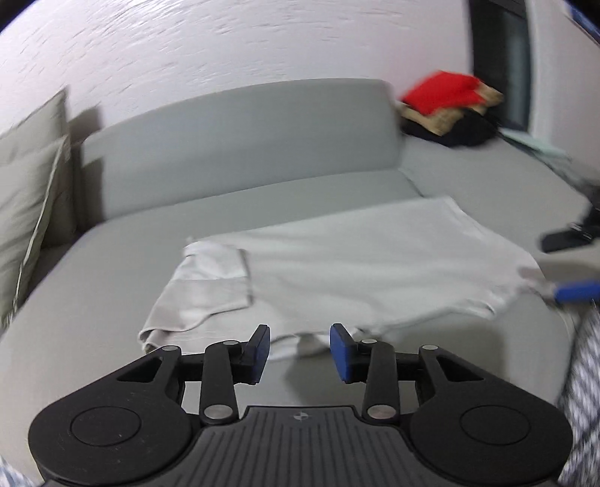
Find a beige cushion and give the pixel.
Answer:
[26, 195]

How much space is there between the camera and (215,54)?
566mm

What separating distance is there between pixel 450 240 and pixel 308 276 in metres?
0.198

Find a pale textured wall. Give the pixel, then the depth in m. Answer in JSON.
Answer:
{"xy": [225, 41], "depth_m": 0.548}

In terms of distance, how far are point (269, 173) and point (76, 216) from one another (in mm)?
559

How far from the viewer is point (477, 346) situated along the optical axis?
0.642 feet

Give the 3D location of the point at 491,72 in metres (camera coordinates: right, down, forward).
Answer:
(0.707, -0.723, 0.667)

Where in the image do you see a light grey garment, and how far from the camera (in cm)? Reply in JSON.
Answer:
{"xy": [356, 259], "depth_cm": 32.0}

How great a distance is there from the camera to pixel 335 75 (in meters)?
0.634

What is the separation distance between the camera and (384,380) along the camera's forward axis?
7.5cm

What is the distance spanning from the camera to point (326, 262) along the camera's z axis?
0.319m

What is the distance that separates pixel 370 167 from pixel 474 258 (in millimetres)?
387

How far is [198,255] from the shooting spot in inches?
13.01

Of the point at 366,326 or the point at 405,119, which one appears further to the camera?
the point at 405,119

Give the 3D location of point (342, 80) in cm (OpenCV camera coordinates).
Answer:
(9.9, -45.1, 56.9)

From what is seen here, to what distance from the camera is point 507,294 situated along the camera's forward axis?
23.6 centimetres

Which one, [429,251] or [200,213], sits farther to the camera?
[200,213]

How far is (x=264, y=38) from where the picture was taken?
1.822 feet

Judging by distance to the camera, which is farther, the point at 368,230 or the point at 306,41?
the point at 306,41

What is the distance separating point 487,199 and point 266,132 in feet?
1.570
